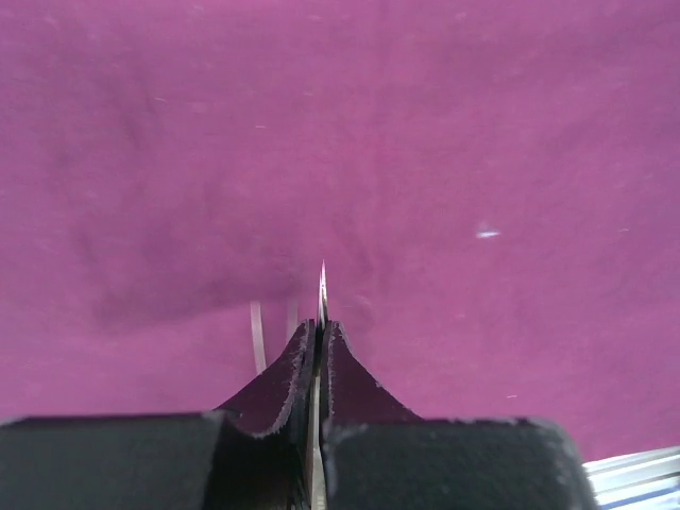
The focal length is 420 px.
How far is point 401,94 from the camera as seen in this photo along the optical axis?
0.146 meters

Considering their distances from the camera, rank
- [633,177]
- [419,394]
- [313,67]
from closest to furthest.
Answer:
[313,67] → [633,177] → [419,394]

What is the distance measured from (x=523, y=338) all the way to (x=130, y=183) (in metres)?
0.195

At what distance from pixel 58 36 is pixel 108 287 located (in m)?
0.086

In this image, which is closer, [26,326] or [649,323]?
[26,326]

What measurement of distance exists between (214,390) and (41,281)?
0.276ft

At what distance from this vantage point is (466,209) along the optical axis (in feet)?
0.568

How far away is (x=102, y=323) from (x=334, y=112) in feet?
0.405

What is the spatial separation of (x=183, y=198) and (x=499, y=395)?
0.196m

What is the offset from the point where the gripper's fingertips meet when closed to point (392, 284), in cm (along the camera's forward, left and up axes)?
(3.5, -2.8, 1.3)

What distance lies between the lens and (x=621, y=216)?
0.625ft

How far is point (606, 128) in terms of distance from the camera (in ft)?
0.550

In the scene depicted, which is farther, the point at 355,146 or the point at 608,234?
the point at 608,234

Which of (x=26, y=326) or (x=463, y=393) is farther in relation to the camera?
(x=463, y=393)

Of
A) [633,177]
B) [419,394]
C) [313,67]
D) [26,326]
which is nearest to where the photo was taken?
[313,67]

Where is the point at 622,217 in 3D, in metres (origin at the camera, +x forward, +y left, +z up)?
(0.191, -0.128, 0.019)

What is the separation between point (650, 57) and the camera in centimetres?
15.7

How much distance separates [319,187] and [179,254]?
5.9cm

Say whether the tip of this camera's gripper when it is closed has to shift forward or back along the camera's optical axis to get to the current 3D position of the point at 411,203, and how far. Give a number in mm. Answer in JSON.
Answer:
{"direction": "forward", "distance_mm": 19}

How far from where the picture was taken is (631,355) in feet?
0.788

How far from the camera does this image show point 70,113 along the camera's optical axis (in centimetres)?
12.9

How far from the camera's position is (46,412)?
18.0 centimetres

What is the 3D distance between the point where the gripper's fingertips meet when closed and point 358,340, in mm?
50

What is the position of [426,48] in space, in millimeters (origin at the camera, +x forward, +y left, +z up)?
(141, -27, 72)

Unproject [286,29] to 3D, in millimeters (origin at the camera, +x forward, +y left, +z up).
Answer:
(130, 19, 72)

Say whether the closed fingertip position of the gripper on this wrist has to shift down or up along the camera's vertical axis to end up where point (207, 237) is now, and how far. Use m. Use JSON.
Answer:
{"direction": "up", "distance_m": 0.032}

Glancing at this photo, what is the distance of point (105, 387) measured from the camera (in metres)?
0.180
